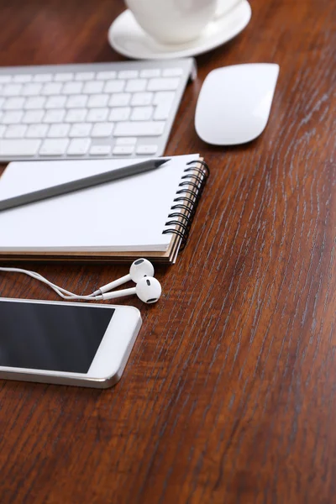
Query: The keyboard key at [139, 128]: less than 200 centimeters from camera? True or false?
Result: true
